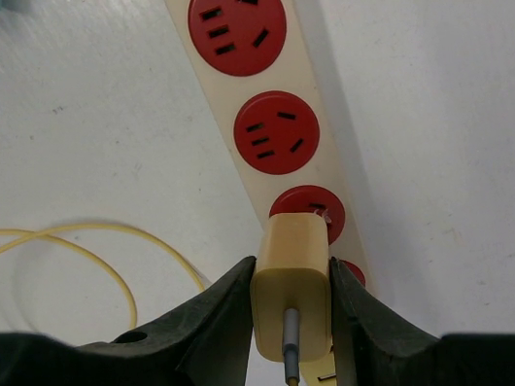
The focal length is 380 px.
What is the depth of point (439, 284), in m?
0.248
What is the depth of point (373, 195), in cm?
21.3
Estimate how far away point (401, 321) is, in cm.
8.6
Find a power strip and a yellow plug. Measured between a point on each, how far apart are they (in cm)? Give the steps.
Power strip: at (250, 56), depth: about 14.7 cm
Yellow plug: at (291, 277), depth: about 12.4 cm
Gap in the image plane: about 8.4 cm
Depth gap = 14.7 - 12.4 = 2.3 cm
Distance = sqrt(gap in the image plane^2 + depth gap^2) = sqrt(8.4^2 + 2.3^2) = 8.7 cm
